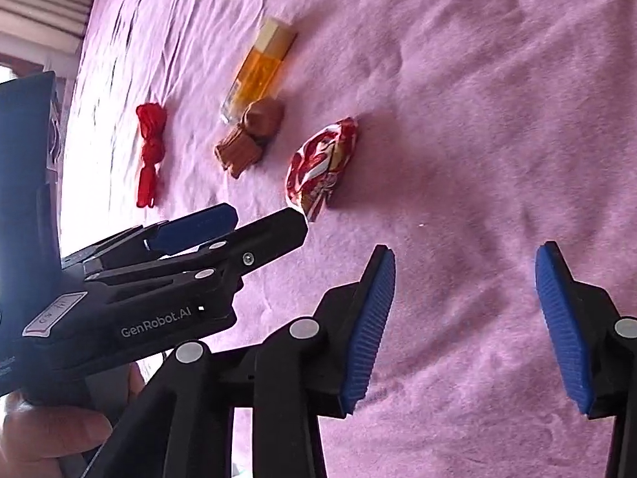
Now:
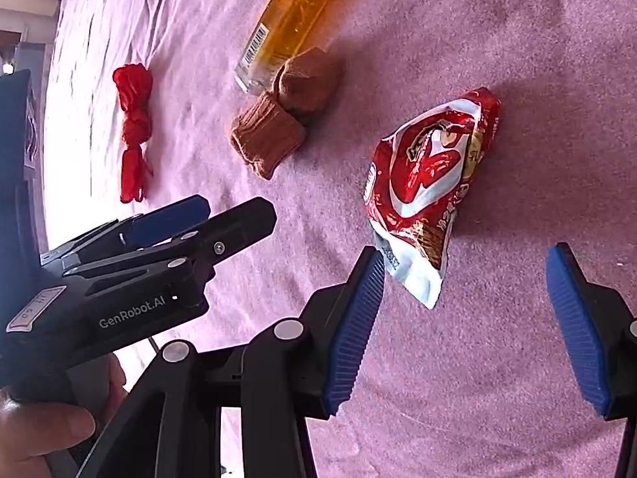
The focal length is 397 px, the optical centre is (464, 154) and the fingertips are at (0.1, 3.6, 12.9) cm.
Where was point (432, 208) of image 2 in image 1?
[307, 184]
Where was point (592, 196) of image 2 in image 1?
[406, 180]
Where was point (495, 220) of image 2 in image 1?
[353, 198]
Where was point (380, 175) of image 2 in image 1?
[292, 171]
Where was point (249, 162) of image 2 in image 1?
[224, 169]
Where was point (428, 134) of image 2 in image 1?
[315, 145]
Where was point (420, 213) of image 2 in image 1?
[301, 186]
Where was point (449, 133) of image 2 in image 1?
[325, 143]
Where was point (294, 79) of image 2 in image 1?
[252, 115]
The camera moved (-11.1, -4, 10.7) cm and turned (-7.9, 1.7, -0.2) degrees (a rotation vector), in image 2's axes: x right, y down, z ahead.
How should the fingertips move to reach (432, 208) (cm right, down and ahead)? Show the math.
In image 1: (307, 184)
Lens distortion: too large to triangulate
Depth by eye ≈ 16.8 cm
Right of the camera = (x − centre x) × depth / focal length = (432 − 464) × 16.8 / 397 = -1.4 cm
Down from the camera = (y − centre y) × depth / focal length = (208 − 154) × 16.8 / 397 = 2.3 cm
From the fingertips = (right, down, depth) − fingertips = (-1.4, 2.3, 16.8) − (0.1, 3.6, 12.9) = (-1.5, -1.3, 3.9) cm
Between the fingers? no
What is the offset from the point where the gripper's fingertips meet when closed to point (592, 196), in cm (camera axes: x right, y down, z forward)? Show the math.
In image 1: (406, 180)
Lens distortion: small
With the camera's turn undone = (406, 180) rotated by (7.9, -1.7, 0.2) degrees = (394, 125)
Disparity in x = 394 − 592 = -198 px
Pixels from centre = 394 − 464 = -70 px
Depth = (focal length × move right − pixels from centre × move ahead) / disparity = (397 × (-11.1) − (-70) × 10.7) / (-198) = (-4406.7 − (-749)) / (-198) = -3657.7 / (-198) = 18.5 cm
Right of the camera ≈ 6.2 cm
Down from the camera ≈ 2.0 cm
From the fingertips = (right, down, depth) − fingertips = (6.2, 2.0, 18.5) − (0.1, 3.6, 12.9) = (6.1, -1.6, 5.6) cm
Between the fingers? no
